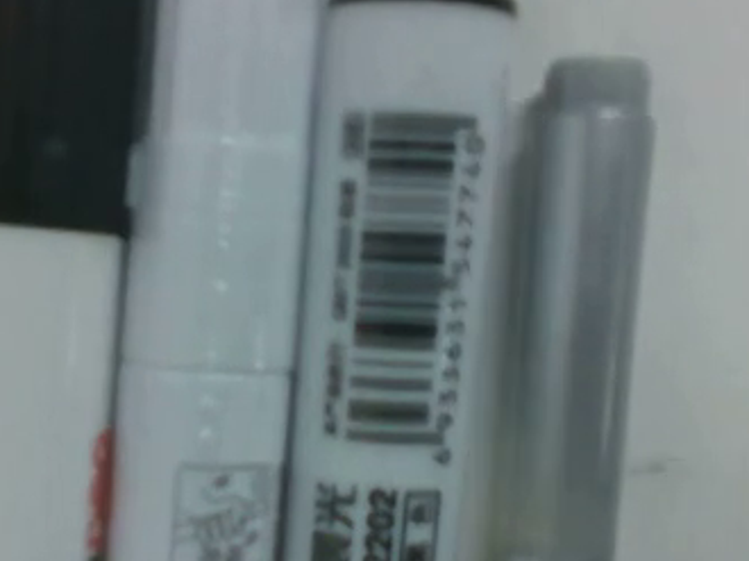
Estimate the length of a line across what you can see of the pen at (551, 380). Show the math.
True size ≈ 1.1 cm
Edge pixels: (499, 376), (630, 388)
Size in pixels = √((630 − 499)² + (388 − 376)²) = 132 px
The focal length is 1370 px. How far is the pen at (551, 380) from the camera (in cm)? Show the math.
Depth = focal length × true size ÷ size in pixels = 1370 × 1.1 ÷ 132 = 11.4 cm
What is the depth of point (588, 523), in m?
0.12
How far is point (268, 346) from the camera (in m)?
0.11
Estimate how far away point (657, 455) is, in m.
0.12
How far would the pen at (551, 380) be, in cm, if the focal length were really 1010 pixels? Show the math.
Depth = focal length × true size ÷ size in pixels = 1010 × 1.1 ÷ 132 = 8.4 cm
